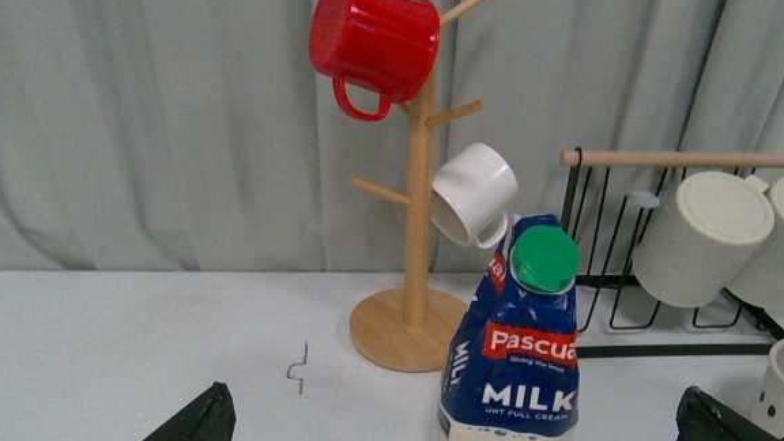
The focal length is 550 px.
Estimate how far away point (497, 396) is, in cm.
26.9
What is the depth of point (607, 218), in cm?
56.8
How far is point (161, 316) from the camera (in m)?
0.552
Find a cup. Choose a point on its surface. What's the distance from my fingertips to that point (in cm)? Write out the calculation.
Where the fingertips would meet: pixel (443, 391), depth ≈ 10.2 cm
Cup: pixel (373, 37), depth ≈ 34.8 cm
Forward = object depth − fingertip depth = 34.8 − 10.2 = 24.6 cm
Right of the fingertips ≈ -2.3 cm
Down from the fingertips ≈ -17.5 cm
Distance = √(forward² + right² + down²) = √(24.6² + (-2.3)² + (-17.5)²) = 30.3 cm
